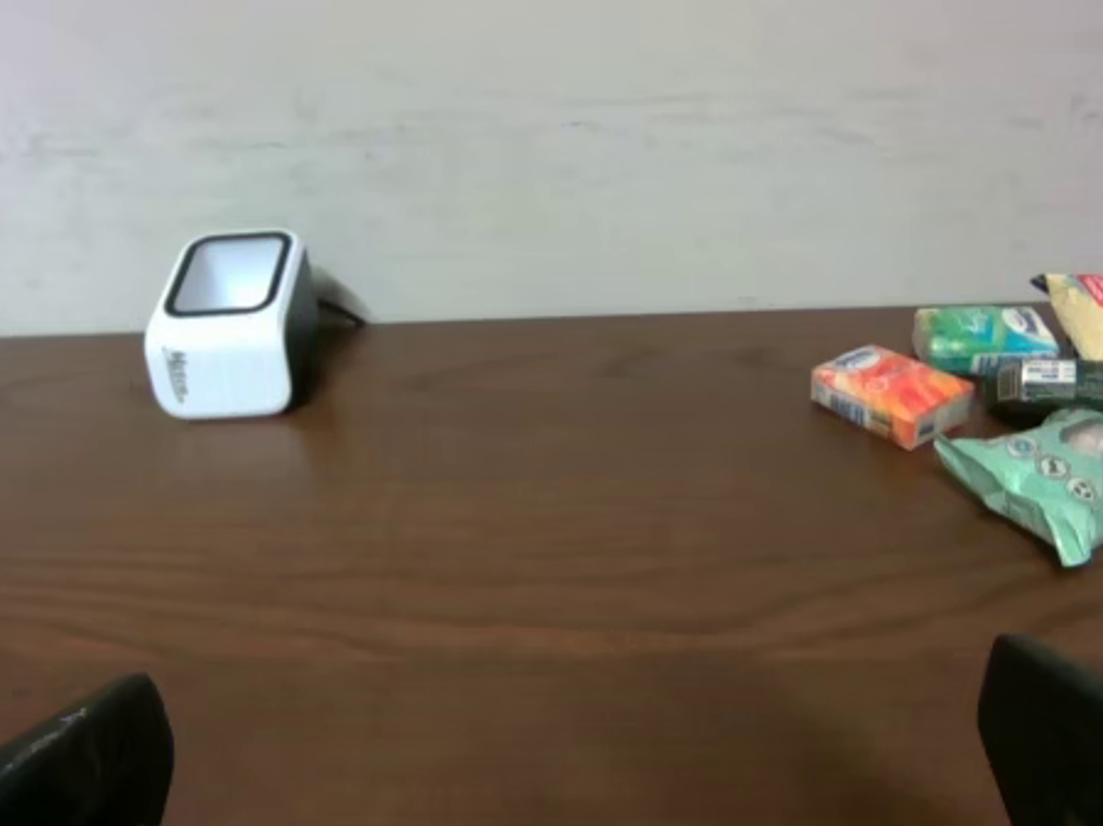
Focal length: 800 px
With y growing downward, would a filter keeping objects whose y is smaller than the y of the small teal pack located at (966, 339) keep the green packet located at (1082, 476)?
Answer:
no
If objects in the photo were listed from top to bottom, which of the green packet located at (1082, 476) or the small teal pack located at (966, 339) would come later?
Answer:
the green packet
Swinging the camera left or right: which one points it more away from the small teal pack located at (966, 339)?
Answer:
left
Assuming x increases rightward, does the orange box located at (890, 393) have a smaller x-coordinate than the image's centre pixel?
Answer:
no
